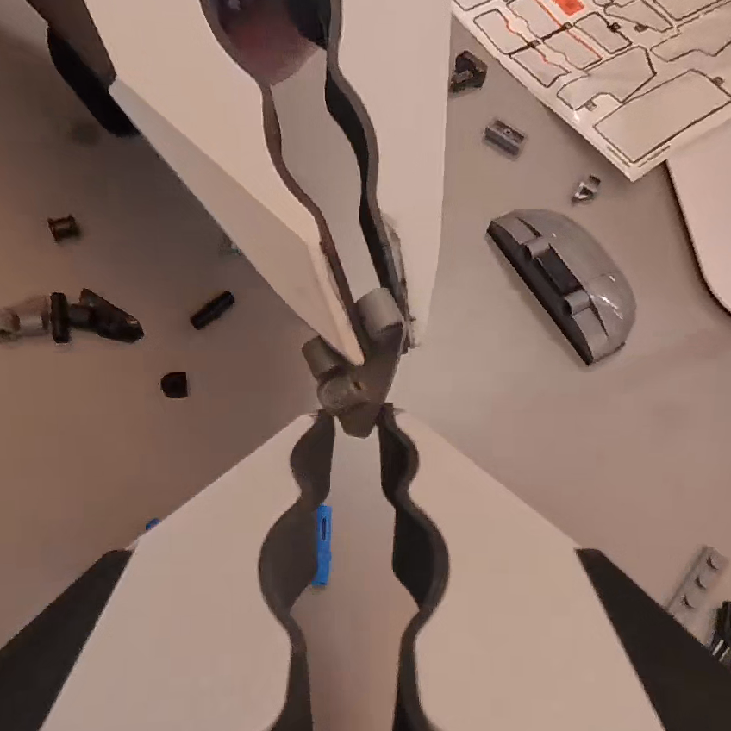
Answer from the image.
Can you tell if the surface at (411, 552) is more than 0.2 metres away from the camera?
no
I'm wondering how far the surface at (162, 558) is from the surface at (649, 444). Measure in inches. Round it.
Roughly 8 inches.
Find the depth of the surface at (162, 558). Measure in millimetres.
Approximately 88 millimetres.
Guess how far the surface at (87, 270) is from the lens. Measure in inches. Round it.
Roughly 10 inches from the viewpoint.
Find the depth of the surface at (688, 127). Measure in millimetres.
Maybe 296 millimetres.
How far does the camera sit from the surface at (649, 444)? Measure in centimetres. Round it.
Maybe 24 centimetres.
